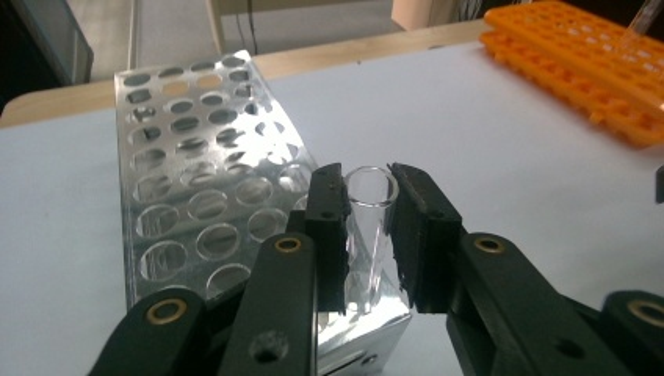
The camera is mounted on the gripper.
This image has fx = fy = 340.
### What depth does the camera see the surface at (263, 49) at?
about 187.6 cm

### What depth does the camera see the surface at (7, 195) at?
about 26.5 cm

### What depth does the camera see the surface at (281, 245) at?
about 7.5 cm

